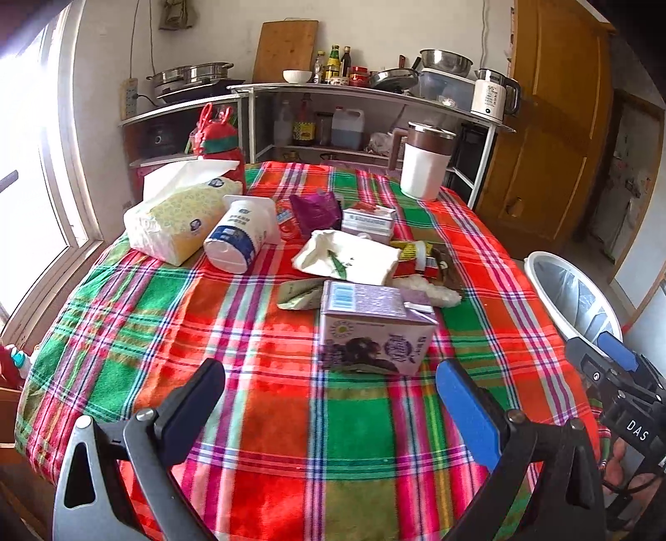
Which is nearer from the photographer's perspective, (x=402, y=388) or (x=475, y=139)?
(x=402, y=388)

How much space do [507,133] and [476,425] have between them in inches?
53.30

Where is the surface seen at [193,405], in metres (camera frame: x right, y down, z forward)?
(-0.048, 0.043, 0.075)

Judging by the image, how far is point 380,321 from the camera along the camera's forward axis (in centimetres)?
14.4

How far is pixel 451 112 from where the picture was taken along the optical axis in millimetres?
818

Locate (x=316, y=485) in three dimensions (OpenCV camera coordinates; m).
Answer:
(-0.007, 0.114, 0.114)

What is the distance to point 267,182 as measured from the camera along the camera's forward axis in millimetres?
423

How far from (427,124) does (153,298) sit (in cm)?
122.0

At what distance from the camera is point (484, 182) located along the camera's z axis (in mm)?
1057

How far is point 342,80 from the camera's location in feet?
3.04

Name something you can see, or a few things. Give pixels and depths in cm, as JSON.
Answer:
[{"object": "bench", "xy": [249, 333], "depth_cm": 19.4}, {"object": "purple carton", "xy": [374, 333], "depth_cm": 15.0}]

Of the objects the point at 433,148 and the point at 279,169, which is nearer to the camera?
the point at 433,148

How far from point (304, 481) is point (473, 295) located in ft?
0.78

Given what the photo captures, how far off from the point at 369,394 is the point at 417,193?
0.37 metres

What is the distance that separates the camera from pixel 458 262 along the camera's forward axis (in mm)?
284

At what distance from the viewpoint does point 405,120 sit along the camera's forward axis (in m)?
1.15

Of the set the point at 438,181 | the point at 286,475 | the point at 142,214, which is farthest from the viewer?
the point at 438,181

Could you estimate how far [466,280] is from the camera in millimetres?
261
